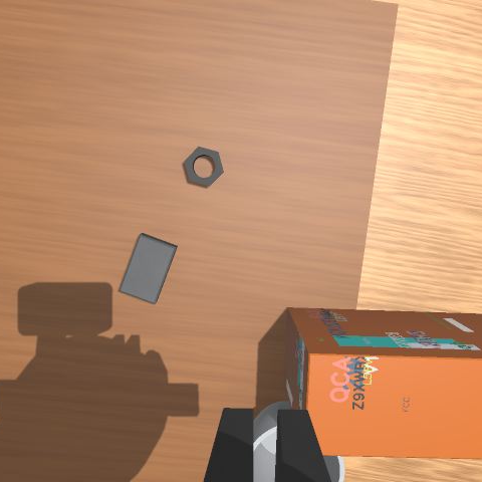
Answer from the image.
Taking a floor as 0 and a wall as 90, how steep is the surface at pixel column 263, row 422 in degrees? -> 86
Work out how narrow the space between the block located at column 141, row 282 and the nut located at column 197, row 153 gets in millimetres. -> 49
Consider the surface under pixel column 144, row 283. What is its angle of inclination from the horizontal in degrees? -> 0
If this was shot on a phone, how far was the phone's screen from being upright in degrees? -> 85
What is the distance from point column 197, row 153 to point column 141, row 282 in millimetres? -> 103
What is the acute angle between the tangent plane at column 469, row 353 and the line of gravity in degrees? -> 1
